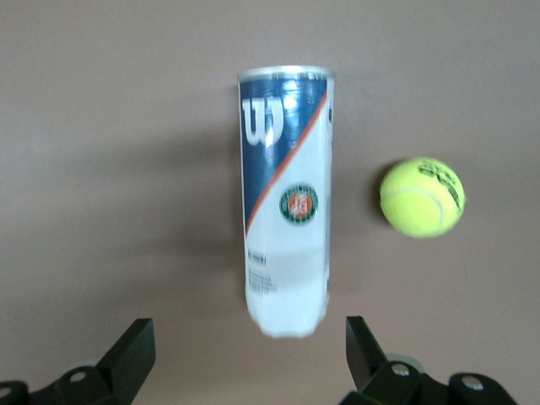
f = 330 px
**Would someone who claims the tennis ball lies left of the image centre be mistaken?**
Yes

**To centre the tennis ball by extending the frame, which side should I extend, right or left?**
Right

